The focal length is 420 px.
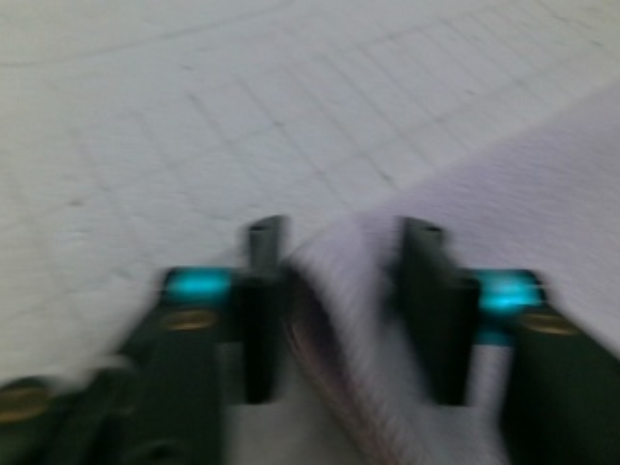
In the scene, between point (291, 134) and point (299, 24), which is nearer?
point (291, 134)

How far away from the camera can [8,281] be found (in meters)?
0.10

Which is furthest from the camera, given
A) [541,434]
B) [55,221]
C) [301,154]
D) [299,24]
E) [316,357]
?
[299,24]

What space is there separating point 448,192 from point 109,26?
0.13m

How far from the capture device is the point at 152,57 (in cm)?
14.8

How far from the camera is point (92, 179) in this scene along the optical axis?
0.382 feet

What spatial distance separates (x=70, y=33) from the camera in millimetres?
145

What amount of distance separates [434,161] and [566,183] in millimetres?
50

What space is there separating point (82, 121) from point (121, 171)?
0.02 metres

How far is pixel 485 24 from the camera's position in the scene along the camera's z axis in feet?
0.71

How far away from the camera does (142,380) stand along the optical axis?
0.05 metres

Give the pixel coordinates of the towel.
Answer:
(345, 291)

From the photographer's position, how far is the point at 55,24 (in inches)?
5.75

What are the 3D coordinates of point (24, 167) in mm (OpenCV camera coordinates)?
(-79, -18, 113)

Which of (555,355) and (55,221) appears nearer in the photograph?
(555,355)

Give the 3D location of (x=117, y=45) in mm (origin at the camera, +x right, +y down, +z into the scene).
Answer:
(-69, -67, 147)

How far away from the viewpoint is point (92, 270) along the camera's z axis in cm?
10.3
